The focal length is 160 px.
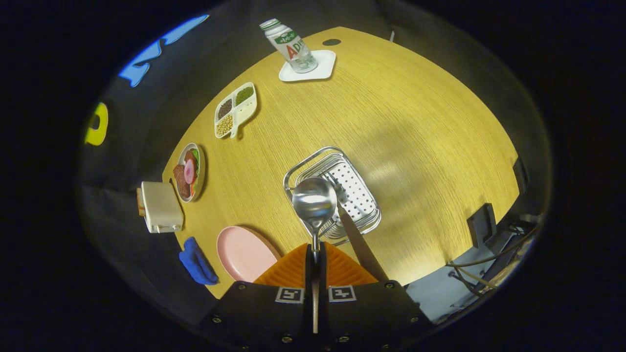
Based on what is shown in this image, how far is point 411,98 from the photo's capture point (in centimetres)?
20.7

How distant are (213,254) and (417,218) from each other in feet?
1.637

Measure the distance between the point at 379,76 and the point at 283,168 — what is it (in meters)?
0.279

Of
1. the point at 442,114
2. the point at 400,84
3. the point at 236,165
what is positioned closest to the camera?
the point at 442,114

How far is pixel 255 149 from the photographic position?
11.90 inches

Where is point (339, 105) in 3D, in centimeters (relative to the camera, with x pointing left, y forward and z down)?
(-3.8, 25.0, -15.5)

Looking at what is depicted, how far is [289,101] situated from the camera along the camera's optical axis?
285 mm

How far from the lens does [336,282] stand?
7.9 cm

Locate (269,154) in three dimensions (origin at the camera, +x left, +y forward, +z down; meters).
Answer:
(0.090, 0.288, -0.061)

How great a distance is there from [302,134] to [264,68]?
0.312 metres

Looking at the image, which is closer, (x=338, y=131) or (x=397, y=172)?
(x=397, y=172)

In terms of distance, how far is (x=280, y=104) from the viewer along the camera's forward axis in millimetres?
292

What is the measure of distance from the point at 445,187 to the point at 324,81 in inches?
12.24

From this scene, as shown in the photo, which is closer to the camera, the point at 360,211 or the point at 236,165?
the point at 360,211

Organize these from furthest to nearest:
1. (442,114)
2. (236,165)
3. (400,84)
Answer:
(236,165)
(400,84)
(442,114)

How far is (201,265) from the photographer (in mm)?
325

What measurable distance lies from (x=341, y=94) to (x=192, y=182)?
1.443 ft

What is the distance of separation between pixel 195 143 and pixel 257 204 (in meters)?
0.363

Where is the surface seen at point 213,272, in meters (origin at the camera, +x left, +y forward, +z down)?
(0.328, 0.345, 0.326)

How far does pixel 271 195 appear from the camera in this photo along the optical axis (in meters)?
0.281

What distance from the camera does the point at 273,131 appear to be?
29.1cm

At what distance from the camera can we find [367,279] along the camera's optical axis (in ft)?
0.260

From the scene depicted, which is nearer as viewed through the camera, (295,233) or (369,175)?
(369,175)
